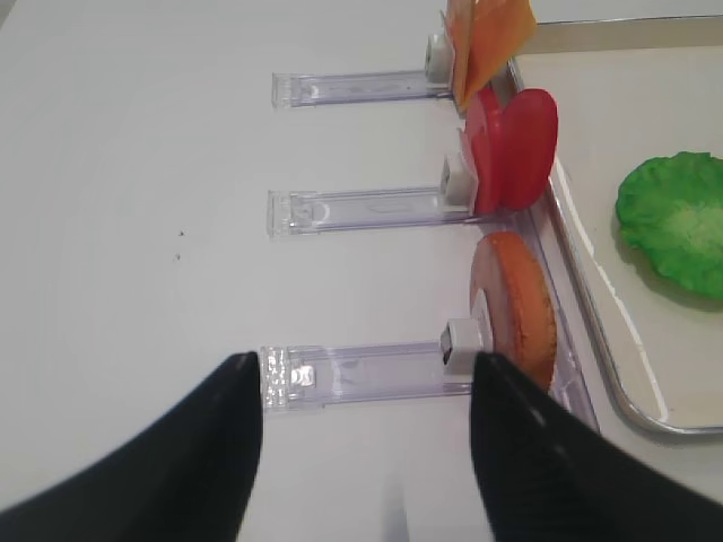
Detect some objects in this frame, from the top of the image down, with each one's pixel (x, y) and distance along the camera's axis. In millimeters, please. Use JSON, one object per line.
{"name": "orange toy cheese slice", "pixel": [485, 35], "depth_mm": 437}
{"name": "clear plastic rail", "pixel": [289, 90], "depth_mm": 483}
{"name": "metal-rimmed beige tray", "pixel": [627, 93], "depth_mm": 463}
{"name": "red toy tomato slice", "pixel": [529, 123], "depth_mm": 324}
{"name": "red toy tomato slice", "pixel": [484, 128], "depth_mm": 339}
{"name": "green toy lettuce", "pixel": [670, 209], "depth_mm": 370}
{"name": "clear plastic rail", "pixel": [288, 212], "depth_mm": 402}
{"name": "brown toy patty", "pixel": [513, 282], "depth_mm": 256}
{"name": "clear plastic rail", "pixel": [293, 378], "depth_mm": 326}

